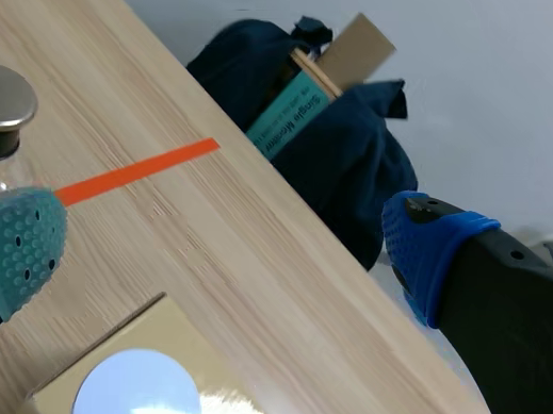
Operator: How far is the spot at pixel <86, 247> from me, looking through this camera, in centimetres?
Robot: 37 centimetres.
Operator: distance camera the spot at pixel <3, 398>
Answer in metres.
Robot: 0.27 metres.
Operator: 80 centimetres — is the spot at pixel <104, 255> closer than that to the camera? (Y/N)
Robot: Y.
